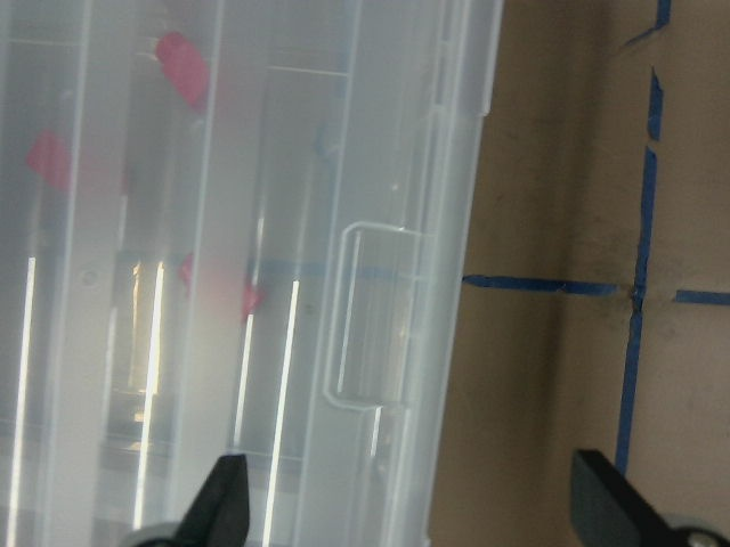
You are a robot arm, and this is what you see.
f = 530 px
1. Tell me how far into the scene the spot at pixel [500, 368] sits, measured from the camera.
16.5 inches
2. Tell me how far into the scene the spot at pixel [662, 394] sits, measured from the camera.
16.4 inches
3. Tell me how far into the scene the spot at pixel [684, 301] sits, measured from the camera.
16.2 inches
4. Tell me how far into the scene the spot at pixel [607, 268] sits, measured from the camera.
16.3 inches
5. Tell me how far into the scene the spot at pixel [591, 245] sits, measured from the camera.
16.2 inches
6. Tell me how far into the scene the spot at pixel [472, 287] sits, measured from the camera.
16.4 inches
